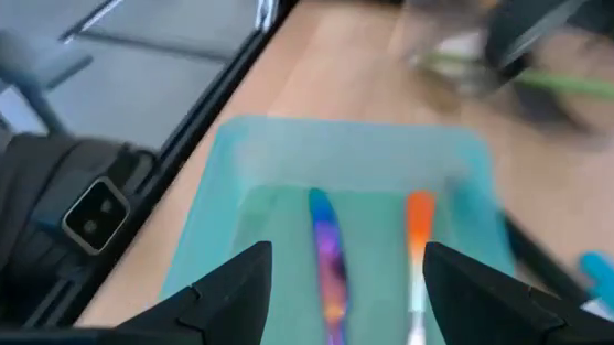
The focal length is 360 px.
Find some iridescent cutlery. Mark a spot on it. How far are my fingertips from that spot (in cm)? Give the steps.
Where the fingertips would meet: at (353, 256), depth ≈ 10.9 cm
Iridescent cutlery: at (329, 275), depth ≈ 25.3 cm
Forward = object depth - fingertip depth = 25.3 - 10.9 = 14.4 cm
Right of the fingertips ≈ -0.3 cm
Down from the fingertips ≈ 3.7 cm
Straight-line distance = √(forward² + right² + down²) = √(14.4² + (-0.3)² + 3.7²) = 14.9 cm
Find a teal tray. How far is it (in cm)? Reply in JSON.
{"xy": [215, 238], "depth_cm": 25.5}
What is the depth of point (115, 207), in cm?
26.1
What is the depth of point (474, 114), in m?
0.358
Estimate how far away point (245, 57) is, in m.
0.413
